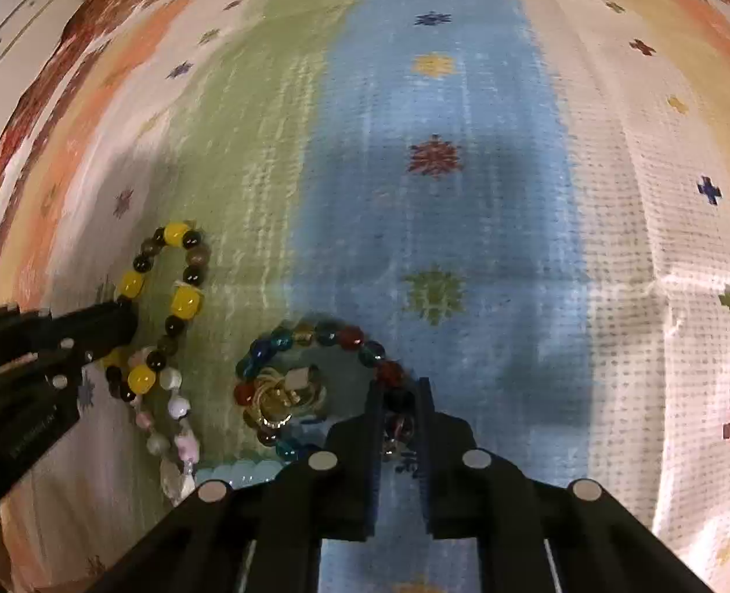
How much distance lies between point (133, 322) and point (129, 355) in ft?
0.054

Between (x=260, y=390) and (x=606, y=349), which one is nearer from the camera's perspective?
(x=606, y=349)

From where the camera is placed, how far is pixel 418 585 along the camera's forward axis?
0.316ft

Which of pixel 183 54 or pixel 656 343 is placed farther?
pixel 183 54

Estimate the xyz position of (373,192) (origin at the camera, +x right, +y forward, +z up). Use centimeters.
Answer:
(0.3, 14.0, 4.2)

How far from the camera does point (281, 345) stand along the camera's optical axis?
5.10 inches

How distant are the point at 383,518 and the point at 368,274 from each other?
3.50 inches

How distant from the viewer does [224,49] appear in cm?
20.6

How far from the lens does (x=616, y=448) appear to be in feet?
0.308

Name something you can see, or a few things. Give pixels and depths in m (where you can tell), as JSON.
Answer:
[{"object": "multicoloured glass bracelet", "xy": [314, 335]}, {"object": "yellow-and-dark bead bracelet", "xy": [187, 300]}, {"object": "pink-and-white beads", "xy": [172, 413], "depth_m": 0.133}, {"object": "pale blue bracelet", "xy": [239, 474]}, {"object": "cloth", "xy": [633, 221], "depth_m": 0.113}]

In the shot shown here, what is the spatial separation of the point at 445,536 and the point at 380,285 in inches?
3.44

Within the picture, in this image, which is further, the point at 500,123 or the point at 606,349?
the point at 500,123

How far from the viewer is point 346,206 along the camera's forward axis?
0.462ft

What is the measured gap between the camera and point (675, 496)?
0.263ft

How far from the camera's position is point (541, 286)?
116 mm

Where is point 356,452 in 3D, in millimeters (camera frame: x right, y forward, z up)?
(-3, 84, -39)

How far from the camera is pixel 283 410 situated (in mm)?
124

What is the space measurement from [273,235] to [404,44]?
0.132 meters
